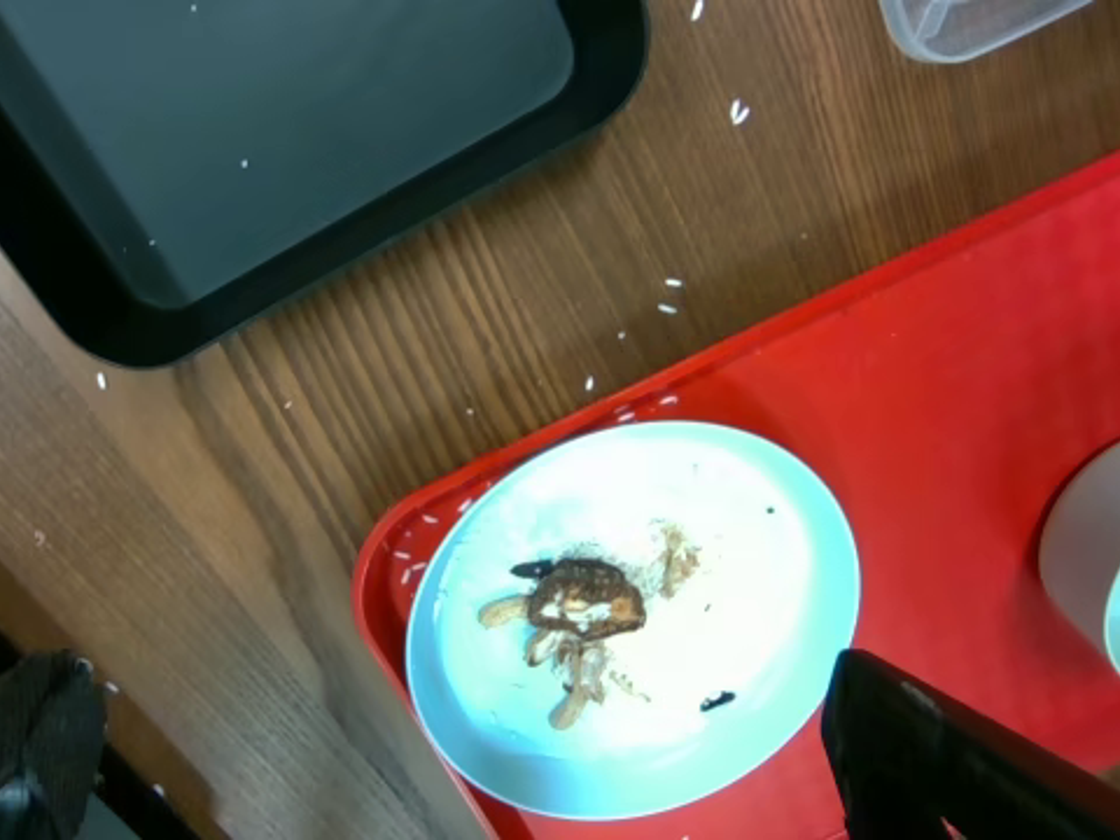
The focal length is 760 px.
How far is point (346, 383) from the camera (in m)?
0.274
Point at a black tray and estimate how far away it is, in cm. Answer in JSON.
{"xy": [143, 302], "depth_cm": 25.2}
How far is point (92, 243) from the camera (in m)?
0.242
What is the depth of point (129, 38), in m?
0.228
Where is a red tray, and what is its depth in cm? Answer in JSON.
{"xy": [1004, 351], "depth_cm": 30.1}
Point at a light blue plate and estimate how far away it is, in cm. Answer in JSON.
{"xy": [703, 477], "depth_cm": 29.2}
